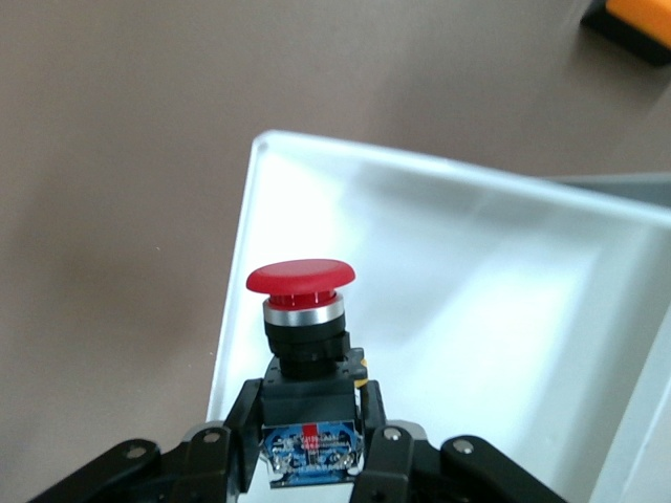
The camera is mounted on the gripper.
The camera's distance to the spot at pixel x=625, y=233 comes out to 26.1 cm.
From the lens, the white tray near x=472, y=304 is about 28.1 cm away.
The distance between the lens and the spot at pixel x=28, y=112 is 34.1 cm.
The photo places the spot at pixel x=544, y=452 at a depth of 29.9 cm.
